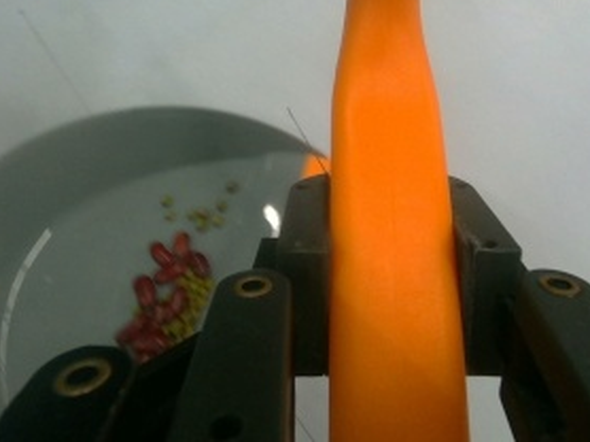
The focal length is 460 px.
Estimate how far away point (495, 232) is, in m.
0.080
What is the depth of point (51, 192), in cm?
23.2
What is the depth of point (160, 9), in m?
0.300
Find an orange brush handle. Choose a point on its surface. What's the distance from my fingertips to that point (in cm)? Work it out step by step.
Where the fingertips would meet: at (373, 213), depth ≈ 11.2 cm
Orange brush handle: at (395, 362), depth ≈ 7.3 cm
Forward = object depth − fingertip depth = 7.3 − 11.2 = -3.9 cm
Right of the fingertips ≈ 0.1 cm
Down from the fingertips ≈ 2.1 cm
Total distance = √(forward² + right² + down²) = √((-3.9)² + 0.1² + 2.1²) = 4.4 cm
